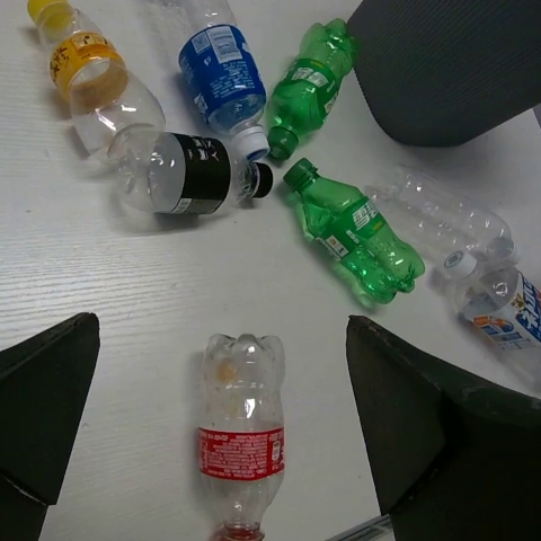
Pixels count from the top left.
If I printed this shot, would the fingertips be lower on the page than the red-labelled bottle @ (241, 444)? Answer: no
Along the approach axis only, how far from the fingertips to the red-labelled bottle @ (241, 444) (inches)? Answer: 0.7 inches
